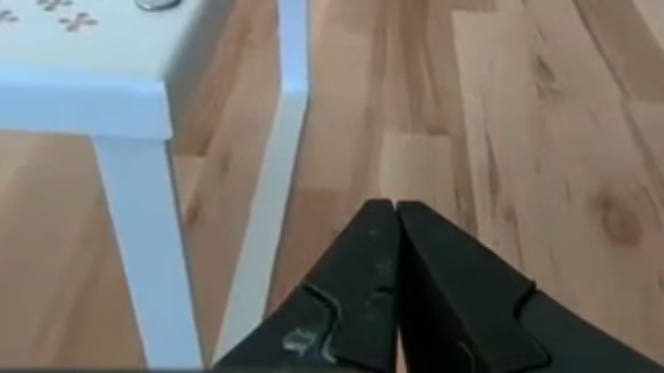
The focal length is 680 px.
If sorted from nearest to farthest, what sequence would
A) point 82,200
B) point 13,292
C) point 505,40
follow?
point 13,292 → point 82,200 → point 505,40

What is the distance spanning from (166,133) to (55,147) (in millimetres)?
250

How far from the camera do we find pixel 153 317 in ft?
0.53

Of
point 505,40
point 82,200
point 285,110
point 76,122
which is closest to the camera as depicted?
point 76,122

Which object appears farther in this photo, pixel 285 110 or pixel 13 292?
pixel 285 110

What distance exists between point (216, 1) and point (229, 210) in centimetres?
17.3

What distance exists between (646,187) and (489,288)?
0.927 feet

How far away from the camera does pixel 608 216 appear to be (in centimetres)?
31.0

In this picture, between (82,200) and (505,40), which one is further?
(505,40)

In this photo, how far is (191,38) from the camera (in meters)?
0.13

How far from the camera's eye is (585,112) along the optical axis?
371 millimetres

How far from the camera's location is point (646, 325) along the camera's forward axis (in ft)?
0.87

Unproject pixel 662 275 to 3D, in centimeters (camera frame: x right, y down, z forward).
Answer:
(13.8, 3.7, 28.4)

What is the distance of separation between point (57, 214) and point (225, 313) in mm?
99

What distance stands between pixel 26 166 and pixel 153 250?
21.9cm

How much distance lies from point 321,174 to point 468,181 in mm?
71

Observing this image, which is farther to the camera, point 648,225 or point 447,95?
point 447,95

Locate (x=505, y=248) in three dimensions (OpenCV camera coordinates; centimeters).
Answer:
(7.5, 2.6, 29.5)

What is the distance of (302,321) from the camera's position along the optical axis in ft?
0.23

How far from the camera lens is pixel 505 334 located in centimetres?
6.6

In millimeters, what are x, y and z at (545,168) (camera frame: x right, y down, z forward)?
(106, -9, 336)

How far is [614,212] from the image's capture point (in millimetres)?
312

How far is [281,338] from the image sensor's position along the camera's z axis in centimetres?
6.5
